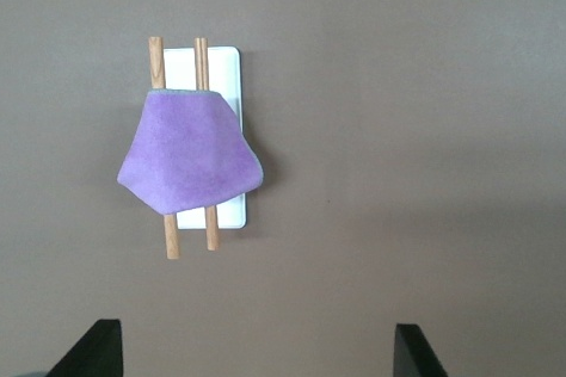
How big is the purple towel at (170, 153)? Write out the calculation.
Physical span ≈ 14.8 cm
Edge pixels: (118, 176), (237, 124)
Span in pixels = √((237 − 118)² + (176 − 124)²) = 130 px
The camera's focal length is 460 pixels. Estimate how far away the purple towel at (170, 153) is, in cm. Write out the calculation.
Distance = focal length × physical span / span in pixels = 460 × 14.8 / 130 = 52.4 cm
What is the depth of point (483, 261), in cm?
62.2
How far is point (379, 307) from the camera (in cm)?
64.2
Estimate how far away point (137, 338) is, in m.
0.674
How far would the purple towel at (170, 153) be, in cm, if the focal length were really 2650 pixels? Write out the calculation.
Distance = focal length × physical span / span in pixels = 2650 × 14.8 / 130 = 301.7 cm
